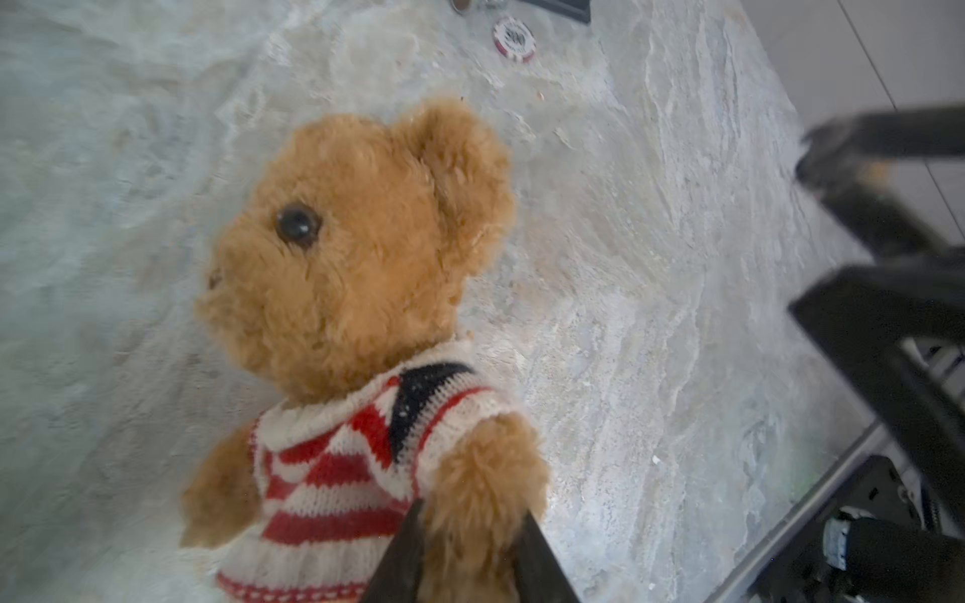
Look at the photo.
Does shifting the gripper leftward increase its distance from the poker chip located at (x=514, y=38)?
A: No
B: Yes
B
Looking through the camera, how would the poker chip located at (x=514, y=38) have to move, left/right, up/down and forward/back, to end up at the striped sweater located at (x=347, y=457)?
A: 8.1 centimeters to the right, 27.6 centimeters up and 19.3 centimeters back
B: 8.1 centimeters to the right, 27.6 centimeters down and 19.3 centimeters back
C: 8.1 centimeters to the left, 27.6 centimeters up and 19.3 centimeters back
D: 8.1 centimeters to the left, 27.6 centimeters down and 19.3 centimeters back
D
